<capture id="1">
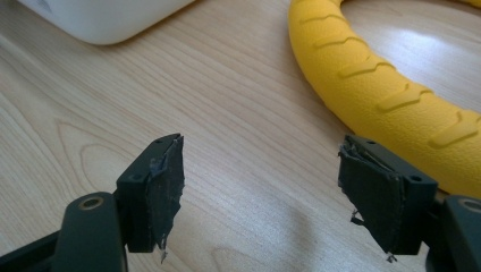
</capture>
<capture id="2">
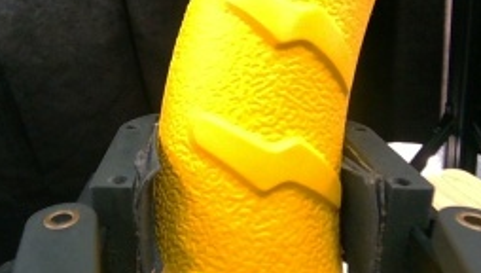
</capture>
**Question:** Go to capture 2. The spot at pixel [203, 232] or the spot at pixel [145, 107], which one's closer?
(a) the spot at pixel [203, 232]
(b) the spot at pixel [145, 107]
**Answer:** (a)

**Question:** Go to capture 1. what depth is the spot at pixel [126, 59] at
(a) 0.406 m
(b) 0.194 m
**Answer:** (b)

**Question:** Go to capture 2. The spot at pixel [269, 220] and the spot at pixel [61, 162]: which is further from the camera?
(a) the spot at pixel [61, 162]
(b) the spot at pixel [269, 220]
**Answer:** (a)

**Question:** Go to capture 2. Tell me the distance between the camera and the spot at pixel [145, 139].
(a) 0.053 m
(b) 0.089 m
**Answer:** (b)

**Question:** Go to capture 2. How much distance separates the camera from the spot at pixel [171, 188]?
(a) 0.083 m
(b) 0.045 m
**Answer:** (a)

